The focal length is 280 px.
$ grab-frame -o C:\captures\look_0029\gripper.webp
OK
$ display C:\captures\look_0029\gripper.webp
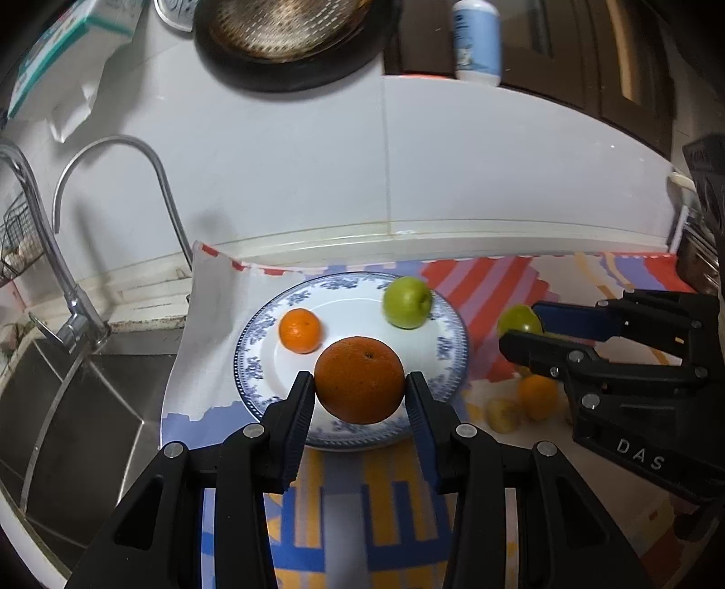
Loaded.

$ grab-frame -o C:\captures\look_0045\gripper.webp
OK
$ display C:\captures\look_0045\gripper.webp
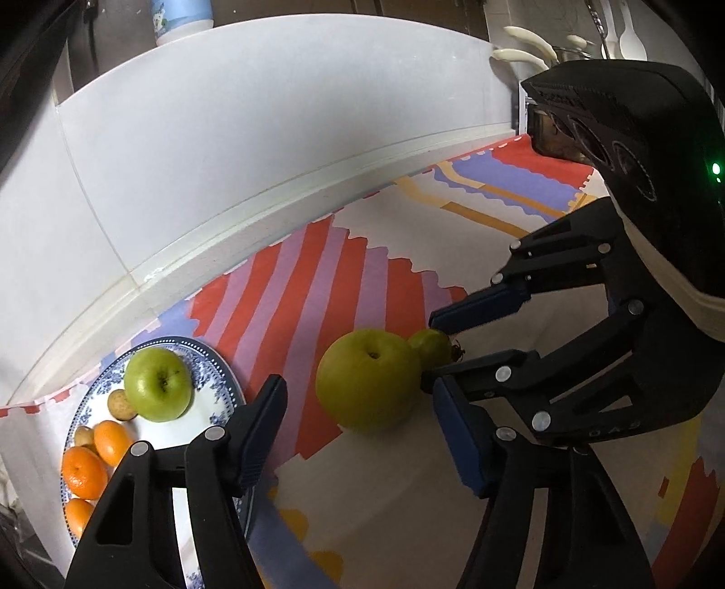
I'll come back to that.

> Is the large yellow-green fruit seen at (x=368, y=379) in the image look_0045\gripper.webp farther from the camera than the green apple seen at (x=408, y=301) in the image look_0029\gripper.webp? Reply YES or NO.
NO.
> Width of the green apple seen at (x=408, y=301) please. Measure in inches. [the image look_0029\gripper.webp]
Approx. 1.9 in.
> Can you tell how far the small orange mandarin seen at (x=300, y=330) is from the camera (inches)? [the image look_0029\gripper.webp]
Approx. 9.4 in.
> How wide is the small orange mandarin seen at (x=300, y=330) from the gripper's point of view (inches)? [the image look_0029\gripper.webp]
Approx. 1.7 in.
